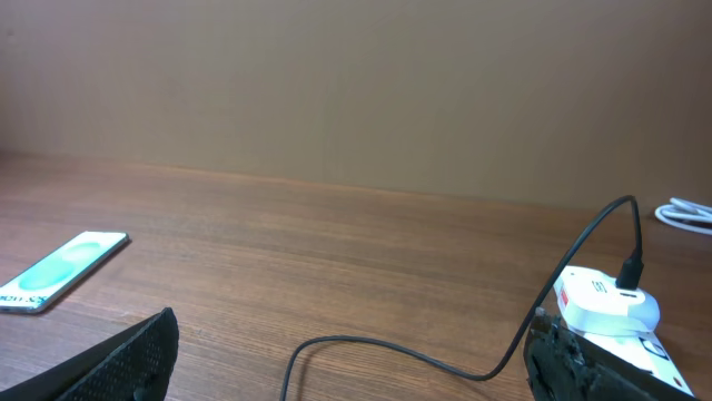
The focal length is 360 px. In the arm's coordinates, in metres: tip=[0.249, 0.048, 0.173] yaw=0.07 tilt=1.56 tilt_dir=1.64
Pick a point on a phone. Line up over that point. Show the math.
Phone: pixel (33, 290)
Spot straight below the gripper: below the picture
Gap right in the picture ≈ -0.335 m
Gap up in the picture ≈ 0.227 m
Picture right, in the arm's axes = (cos(yaw), sin(yaw)) = (cos(0.07), sin(0.07)) = (0.998, 0.070)
Picture up, in the arm's axes = (-sin(yaw), cos(yaw)) = (-0.070, 0.998)
Move = gap right × picture right + gap up × picture up = -0.335 × (0.998, 0.070) + 0.227 × (-0.070, 0.998) = (-0.350, 0.203) m
Goal = tip + move = (0.249, 0.048) + (-0.350, 0.203) = (-0.101, 0.251) m
Distance to move = √((-0.350)² + 0.203²) = 0.405 m
Lined up already (within 0.02 m)? 0.405 ≥ 0.02, so no
